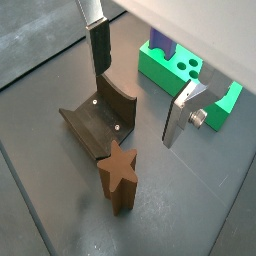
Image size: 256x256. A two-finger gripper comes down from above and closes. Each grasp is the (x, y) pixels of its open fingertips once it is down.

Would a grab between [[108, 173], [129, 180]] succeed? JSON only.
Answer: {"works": false, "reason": "too_narrow"}

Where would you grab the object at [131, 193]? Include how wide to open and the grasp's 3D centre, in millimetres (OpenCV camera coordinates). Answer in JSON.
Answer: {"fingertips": [[92, 179], [144, 173]], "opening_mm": 73, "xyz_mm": [-9, 51, 221]}

